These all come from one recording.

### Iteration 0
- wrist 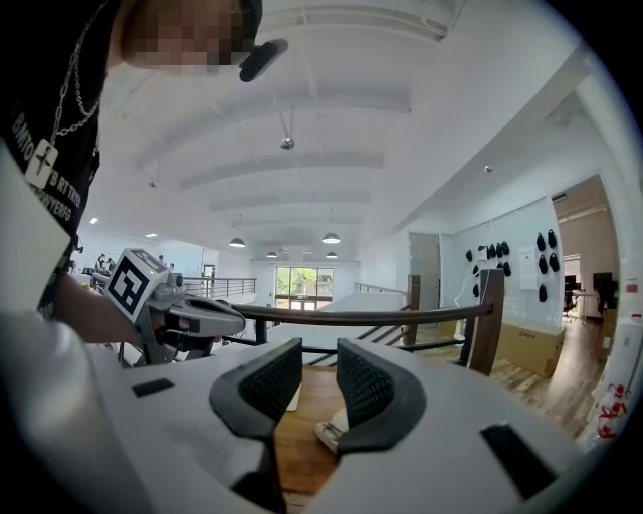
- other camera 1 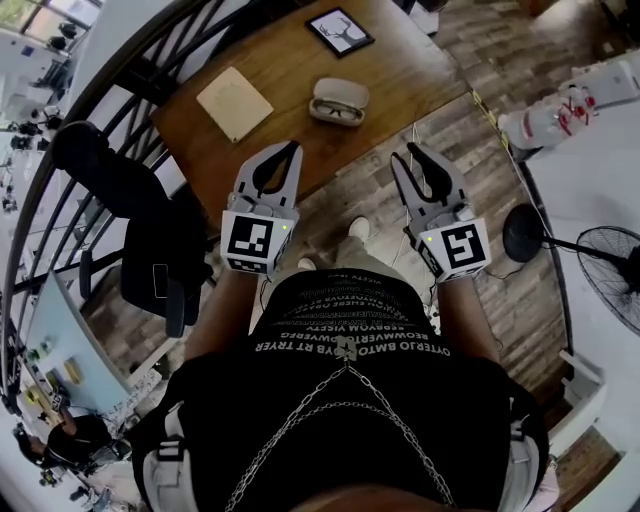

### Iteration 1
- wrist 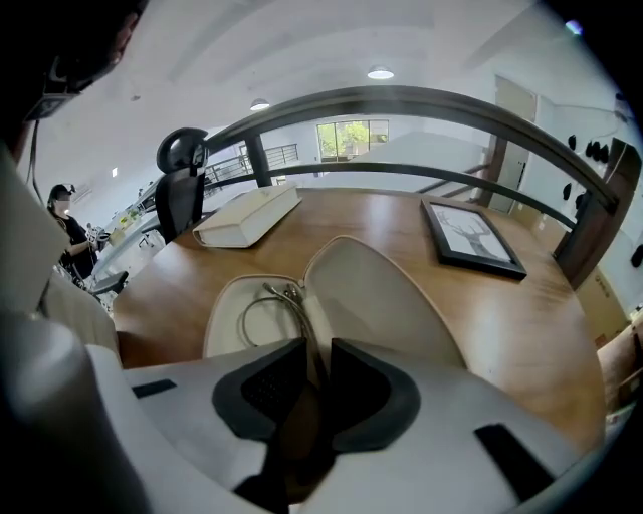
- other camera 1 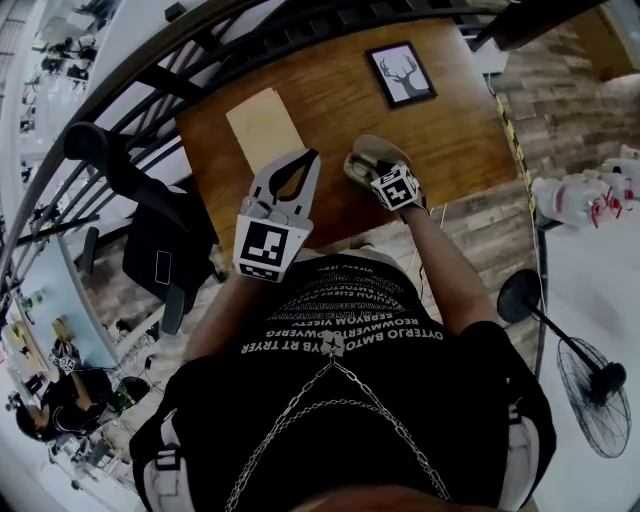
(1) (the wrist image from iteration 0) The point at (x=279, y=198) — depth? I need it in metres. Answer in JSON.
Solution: {"answer_m": 4.20}
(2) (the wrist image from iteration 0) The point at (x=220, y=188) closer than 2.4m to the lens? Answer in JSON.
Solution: {"answer": false}
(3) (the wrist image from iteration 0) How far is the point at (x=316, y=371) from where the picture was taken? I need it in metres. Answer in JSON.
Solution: {"answer_m": 0.66}
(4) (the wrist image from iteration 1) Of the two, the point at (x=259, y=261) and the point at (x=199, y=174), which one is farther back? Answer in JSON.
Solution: {"answer": "point at (x=199, y=174)"}
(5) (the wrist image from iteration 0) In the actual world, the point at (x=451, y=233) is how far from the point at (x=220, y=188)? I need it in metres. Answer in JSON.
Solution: {"answer_m": 6.12}
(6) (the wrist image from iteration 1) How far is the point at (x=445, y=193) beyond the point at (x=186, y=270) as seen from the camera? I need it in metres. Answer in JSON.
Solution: {"answer_m": 1.15}
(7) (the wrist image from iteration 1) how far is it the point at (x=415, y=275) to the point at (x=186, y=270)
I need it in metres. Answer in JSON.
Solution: {"answer_m": 0.37}
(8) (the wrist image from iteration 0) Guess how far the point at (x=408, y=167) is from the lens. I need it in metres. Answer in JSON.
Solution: {"answer_m": 1.83}
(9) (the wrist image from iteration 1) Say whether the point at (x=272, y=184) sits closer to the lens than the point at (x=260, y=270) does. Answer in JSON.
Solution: {"answer": false}
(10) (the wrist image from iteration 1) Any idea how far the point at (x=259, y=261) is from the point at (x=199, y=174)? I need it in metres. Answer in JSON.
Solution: {"answer_m": 0.59}
